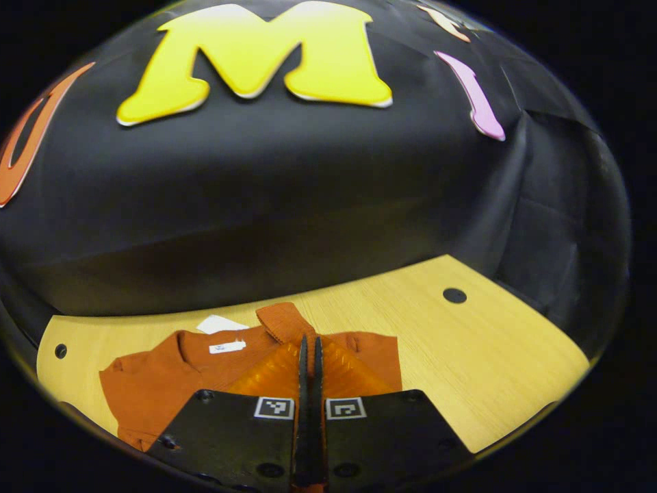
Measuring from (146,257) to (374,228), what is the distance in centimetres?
32.1

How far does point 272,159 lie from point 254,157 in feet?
0.063

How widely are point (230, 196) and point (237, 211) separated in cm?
2.2

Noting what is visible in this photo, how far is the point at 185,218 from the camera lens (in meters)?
0.205

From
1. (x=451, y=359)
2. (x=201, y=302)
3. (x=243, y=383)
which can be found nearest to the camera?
(x=243, y=383)

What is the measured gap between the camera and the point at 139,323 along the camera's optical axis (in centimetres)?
25.5

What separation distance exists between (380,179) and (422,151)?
85mm

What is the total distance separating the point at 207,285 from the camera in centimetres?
27.5

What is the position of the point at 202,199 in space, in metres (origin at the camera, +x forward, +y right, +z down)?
(0.203, -0.134, -0.059)

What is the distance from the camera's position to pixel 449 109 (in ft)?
0.775

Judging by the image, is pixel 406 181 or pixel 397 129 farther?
pixel 406 181

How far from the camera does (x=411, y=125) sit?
0.769ft

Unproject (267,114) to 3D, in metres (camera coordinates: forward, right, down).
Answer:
(0.184, -0.060, -0.157)

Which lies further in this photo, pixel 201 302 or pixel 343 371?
pixel 201 302

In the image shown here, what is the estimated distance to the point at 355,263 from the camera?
348 mm

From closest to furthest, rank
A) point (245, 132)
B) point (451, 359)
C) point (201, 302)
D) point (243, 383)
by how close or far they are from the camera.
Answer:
point (243, 383) < point (245, 132) < point (451, 359) < point (201, 302)

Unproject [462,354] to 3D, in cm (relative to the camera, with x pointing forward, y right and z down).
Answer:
(22.5, 18.8, 16.5)

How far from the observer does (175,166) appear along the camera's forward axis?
173 mm

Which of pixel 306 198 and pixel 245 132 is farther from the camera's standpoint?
pixel 306 198

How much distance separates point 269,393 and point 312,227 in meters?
0.229

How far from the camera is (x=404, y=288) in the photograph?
377 millimetres

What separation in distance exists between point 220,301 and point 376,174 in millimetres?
307

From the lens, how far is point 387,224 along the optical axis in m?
0.321
